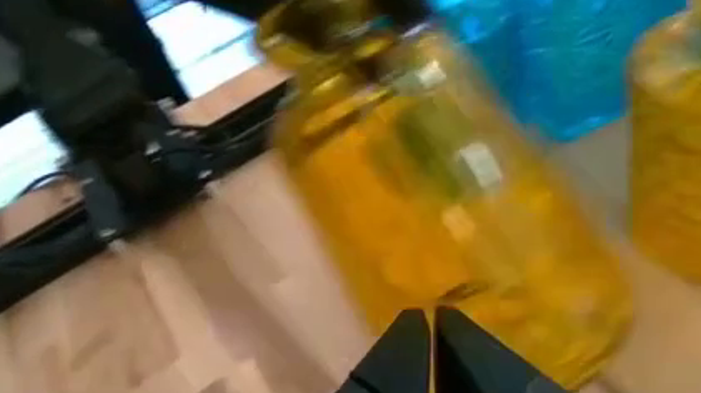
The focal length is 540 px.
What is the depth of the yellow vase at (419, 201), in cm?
13.2
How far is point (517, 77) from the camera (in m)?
0.22
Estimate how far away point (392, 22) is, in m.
0.13
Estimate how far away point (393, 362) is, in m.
0.08
